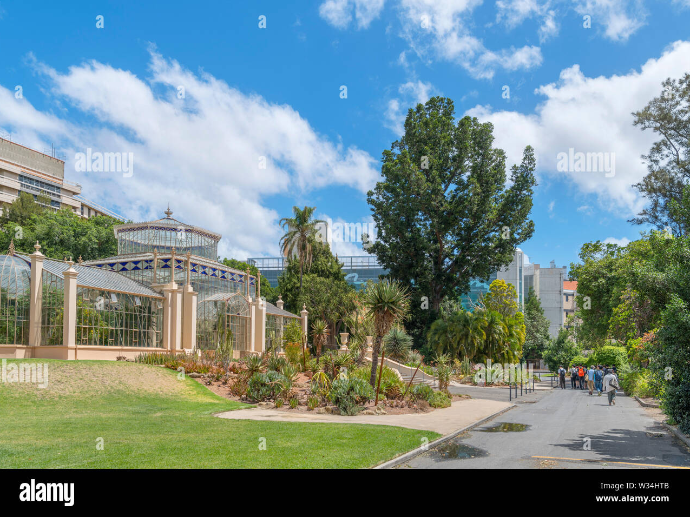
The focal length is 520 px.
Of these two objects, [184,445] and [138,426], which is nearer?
[184,445]

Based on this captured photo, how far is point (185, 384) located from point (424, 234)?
90.8ft

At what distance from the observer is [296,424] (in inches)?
577

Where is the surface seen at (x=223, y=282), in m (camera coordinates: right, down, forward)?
(-9.01, 1.75, 38.42)

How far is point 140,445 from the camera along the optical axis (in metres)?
10.8

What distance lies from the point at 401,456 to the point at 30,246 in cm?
5094

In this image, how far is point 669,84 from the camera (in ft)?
107

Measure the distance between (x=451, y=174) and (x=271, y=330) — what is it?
20.4 metres

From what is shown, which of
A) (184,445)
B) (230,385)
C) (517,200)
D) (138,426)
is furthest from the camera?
(517,200)

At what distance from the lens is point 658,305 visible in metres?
14.3

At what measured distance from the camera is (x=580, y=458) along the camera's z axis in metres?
10.4

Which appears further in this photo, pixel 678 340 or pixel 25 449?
pixel 678 340

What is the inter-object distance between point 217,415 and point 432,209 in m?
31.2

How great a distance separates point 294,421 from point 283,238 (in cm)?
4420

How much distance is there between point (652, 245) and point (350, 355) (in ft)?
44.0

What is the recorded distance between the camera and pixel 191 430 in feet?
42.8

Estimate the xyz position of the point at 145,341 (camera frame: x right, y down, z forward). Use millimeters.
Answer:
(-11205, 4659, 28983)

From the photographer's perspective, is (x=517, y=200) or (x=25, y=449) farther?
(x=517, y=200)

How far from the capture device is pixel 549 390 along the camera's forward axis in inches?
1367

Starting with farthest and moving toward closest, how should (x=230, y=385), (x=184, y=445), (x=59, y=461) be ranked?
(x=230, y=385) → (x=184, y=445) → (x=59, y=461)

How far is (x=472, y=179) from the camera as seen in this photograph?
142 feet

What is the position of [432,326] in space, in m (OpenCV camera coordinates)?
(6.99, 5.46, 41.23)

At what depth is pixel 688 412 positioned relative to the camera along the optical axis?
1372 cm
